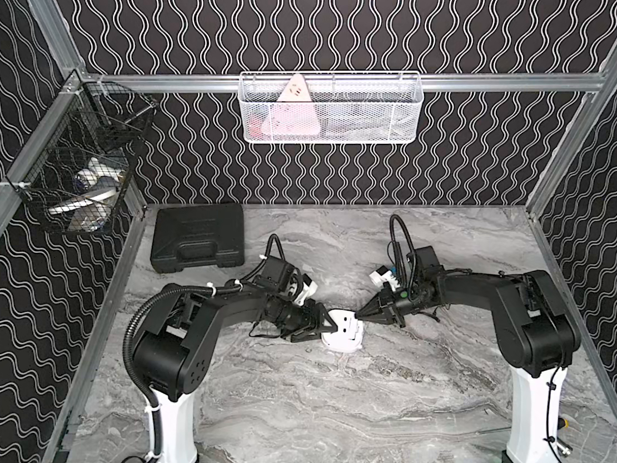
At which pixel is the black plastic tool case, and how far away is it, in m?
(183, 237), 1.092 m
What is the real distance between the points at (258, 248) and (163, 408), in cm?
62.2
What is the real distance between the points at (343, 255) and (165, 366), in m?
0.668
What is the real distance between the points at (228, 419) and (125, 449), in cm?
20.2
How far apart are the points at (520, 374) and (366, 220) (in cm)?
68.4
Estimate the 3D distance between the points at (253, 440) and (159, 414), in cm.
31.6
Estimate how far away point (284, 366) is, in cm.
92.6
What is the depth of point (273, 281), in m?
0.827
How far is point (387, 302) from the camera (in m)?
0.883
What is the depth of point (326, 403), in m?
0.871
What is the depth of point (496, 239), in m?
1.153
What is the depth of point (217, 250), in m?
1.056
